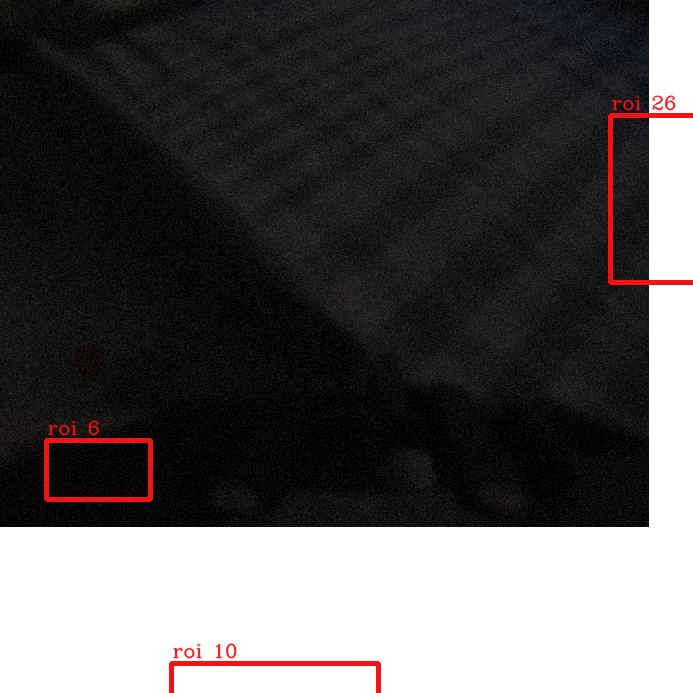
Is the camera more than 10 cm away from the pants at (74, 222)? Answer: yes
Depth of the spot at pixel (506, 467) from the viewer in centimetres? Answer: 6.0 cm
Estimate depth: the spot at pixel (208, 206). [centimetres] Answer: 16.1 cm
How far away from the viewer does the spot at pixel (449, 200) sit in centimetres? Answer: 29.0 cm
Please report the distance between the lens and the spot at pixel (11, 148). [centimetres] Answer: 21.9 cm
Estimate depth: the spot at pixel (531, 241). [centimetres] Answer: 27.4 cm
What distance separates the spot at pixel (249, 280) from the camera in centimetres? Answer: 15.7 cm
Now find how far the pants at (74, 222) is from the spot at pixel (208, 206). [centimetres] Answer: 9.5 cm
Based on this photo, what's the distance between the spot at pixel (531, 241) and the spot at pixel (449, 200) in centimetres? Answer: 6.0 cm
